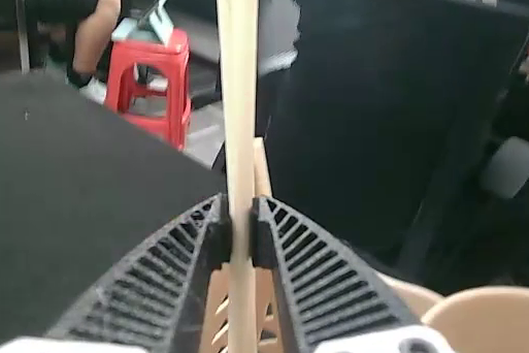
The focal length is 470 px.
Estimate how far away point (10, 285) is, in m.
0.31
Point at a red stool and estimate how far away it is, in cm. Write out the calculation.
Pixel: (168, 59)
Endpoints: (107, 88), (187, 88)
Apparent size = 187 - 107 = 80 px
Actual size ≈ 21.1 cm
Distance = focal length * actual size / apparent size = 470 * 21.1 / 80 = 124.0 cm
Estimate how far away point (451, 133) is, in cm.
59.8
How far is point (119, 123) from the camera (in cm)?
49.7
